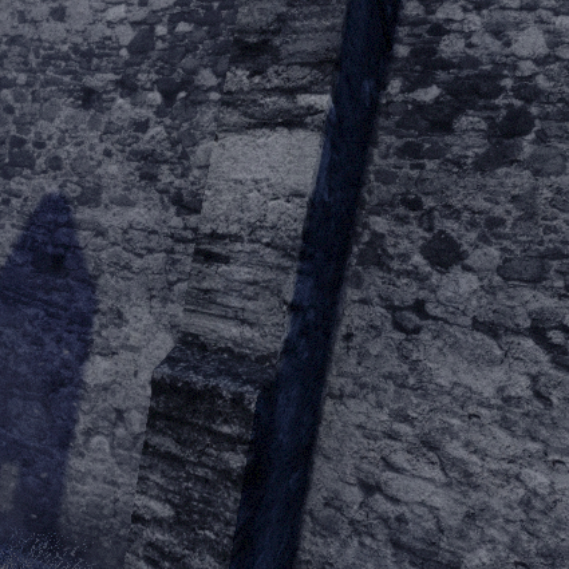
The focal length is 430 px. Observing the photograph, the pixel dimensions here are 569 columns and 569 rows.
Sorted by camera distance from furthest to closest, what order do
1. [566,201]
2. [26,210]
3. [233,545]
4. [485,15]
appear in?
[26,210] → [485,15] → [566,201] → [233,545]

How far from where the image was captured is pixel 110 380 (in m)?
3.94

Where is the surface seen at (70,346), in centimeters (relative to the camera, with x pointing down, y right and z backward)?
(57, -195, -413)

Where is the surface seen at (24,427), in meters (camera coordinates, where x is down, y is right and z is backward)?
(1.36, -2.43, -4.25)

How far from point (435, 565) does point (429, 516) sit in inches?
13.0

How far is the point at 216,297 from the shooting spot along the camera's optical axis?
239cm

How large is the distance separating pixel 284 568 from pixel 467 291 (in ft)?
7.73

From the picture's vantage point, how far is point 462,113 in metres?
3.02

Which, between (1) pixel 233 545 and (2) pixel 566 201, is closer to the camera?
(1) pixel 233 545

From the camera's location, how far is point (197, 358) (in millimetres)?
2346

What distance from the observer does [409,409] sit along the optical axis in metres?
2.99

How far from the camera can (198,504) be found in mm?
2165

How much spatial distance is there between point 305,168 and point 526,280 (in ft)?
5.64

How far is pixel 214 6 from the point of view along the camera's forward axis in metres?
3.85

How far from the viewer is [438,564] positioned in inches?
112

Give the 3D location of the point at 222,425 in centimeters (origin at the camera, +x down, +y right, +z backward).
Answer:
(70, -29, -214)

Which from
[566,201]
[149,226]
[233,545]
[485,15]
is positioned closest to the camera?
[233,545]

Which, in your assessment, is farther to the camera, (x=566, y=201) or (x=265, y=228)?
(x=566, y=201)

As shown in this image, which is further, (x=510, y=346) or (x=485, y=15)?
(x=485, y=15)

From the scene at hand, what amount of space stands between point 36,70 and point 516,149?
455cm

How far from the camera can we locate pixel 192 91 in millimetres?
3867

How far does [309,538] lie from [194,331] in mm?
1946

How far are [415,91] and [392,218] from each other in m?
0.97
